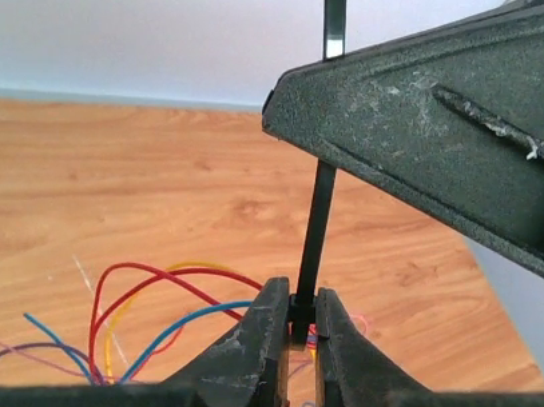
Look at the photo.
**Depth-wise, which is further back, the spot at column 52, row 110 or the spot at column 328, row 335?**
The spot at column 52, row 110

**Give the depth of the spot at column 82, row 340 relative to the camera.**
437mm

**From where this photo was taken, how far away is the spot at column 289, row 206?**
650mm

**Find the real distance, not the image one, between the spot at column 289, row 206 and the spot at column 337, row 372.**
566mm

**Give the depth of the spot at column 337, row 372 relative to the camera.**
84mm

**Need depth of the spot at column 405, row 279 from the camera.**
676mm

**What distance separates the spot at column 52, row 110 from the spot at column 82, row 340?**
254mm

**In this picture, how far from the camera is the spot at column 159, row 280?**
504mm

